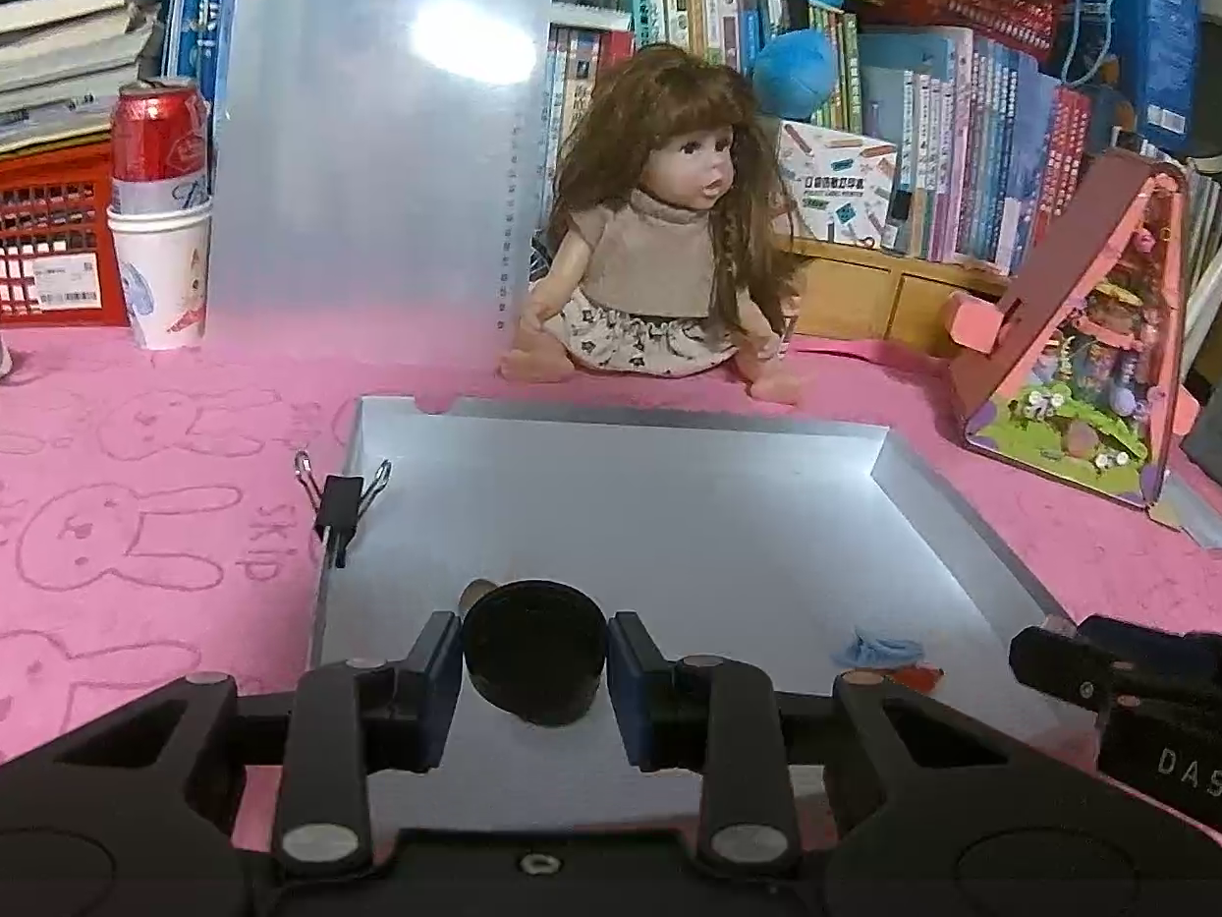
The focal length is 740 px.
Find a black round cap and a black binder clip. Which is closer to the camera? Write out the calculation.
Black round cap: pixel (533, 651), depth ≈ 16.1 cm
Black binder clip: pixel (342, 503), depth ≈ 27.1 cm
Depths: 16.1 < 27.1
Closer to the camera: black round cap
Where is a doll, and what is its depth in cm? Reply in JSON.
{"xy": [661, 228], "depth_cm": 47.7}
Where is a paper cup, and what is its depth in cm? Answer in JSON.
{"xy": [162, 228], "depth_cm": 41.7}
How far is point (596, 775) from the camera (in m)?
0.22
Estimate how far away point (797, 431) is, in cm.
39.1
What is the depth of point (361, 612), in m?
0.26
